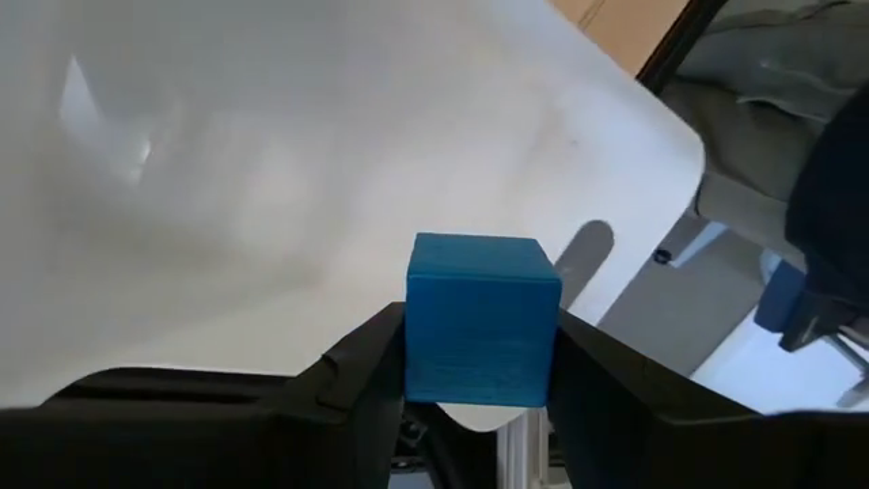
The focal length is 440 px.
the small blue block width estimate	31 mm
